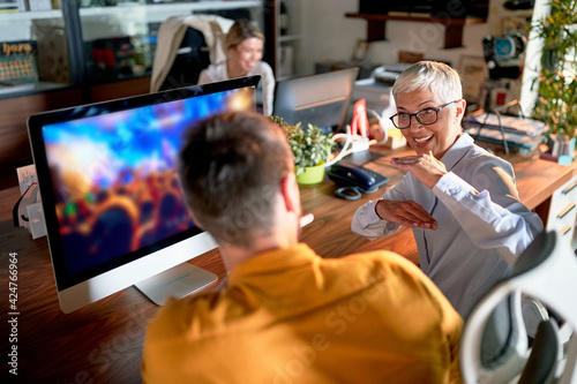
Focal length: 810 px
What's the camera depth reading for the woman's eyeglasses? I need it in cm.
Roughly 213 centimeters.
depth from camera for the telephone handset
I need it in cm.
Roughly 257 centimeters.
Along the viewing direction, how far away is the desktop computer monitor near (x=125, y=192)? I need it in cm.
Roughly 185 centimeters.
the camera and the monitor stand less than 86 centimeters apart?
No.
